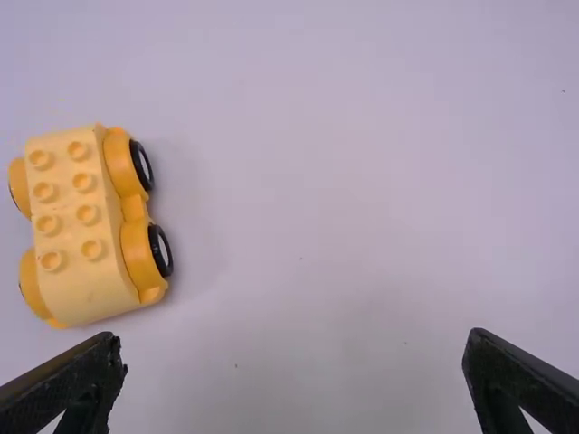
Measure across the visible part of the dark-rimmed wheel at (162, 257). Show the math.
Actual size ≈ 2.5 cm
Edge pixels: (154, 224), (168, 276)
Size in pixels = √((168 − 154)² + (276 − 224)²) = 54 px
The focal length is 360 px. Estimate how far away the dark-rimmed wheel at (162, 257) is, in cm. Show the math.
Depth = focal length × actual size / size in pixels = 360 × 2.5 / 54 = 16.7 cm
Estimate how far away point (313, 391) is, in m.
0.17
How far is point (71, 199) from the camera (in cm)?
15.2
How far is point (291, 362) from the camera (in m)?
0.17
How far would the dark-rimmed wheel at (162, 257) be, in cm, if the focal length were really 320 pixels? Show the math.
Depth = focal length × actual size / size in pixels = 320 × 2.5 / 54 = 14.8 cm
